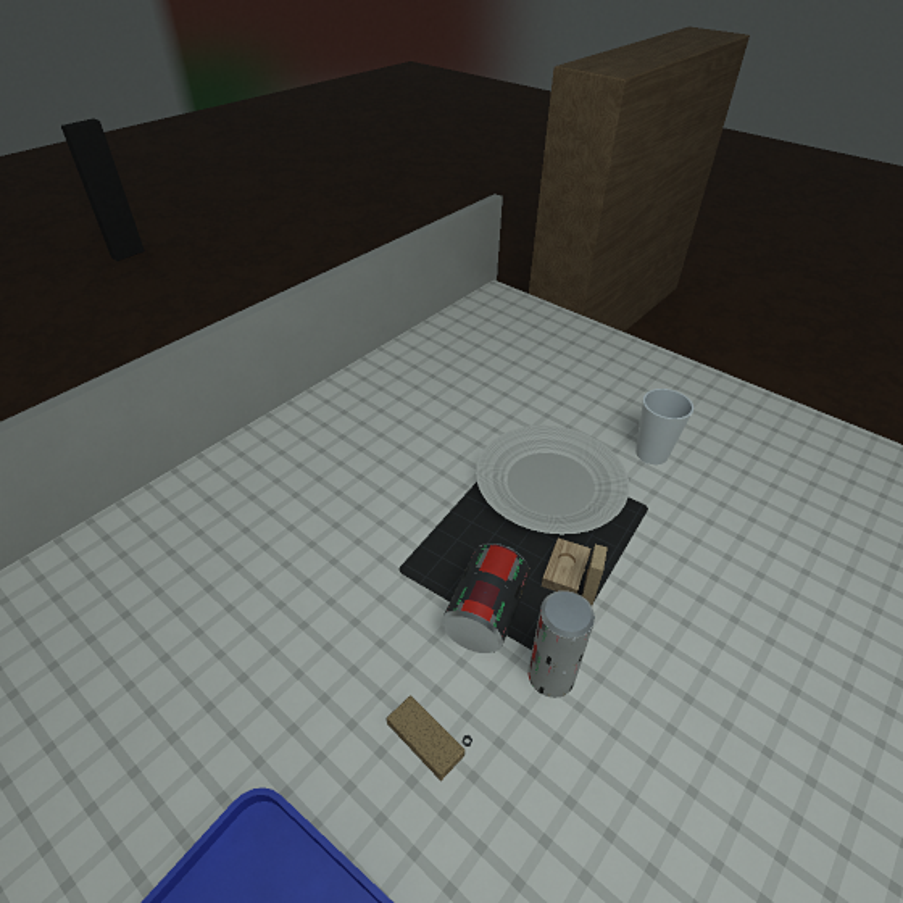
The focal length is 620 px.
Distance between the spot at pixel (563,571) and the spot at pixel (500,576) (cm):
11
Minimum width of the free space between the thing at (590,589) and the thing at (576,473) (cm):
6
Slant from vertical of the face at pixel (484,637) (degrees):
1
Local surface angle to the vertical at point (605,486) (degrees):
70
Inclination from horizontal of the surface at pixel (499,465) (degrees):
20
